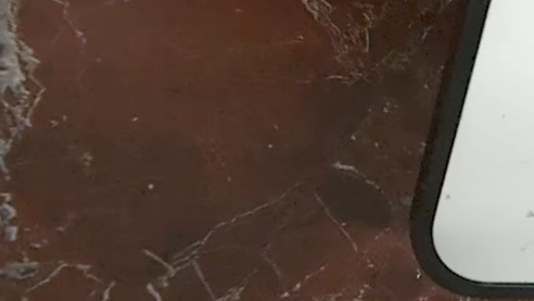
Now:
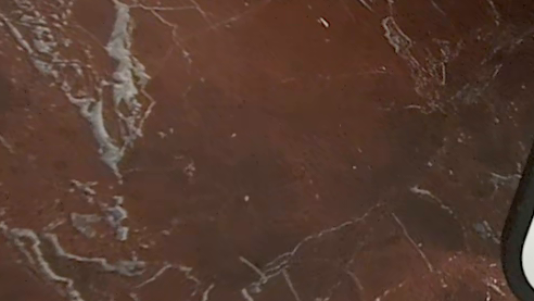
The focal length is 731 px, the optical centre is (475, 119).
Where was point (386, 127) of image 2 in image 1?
[305, 101]
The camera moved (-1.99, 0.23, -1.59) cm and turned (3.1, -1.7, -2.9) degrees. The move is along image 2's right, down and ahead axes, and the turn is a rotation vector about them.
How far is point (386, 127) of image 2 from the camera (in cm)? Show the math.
Match in image 1: (305, 101)
Lens distortion: small
Without the rotation = (305, 101) rotated by (-3.1, 1.7, 2.9) degrees = (328, 133)
Disparity in x = 328 - 386 = -58 px
Pixels from centre = 328 - 475 = -147 px
Depth = (focal length * move right - pixels from centre * move ahead) / disparity = (731 * (-1.99) - (-147) * (-1.59)) / (-58) = (-1454.69 - 233.73) / (-58) = -1688.42 / (-58) = 29.1 cm
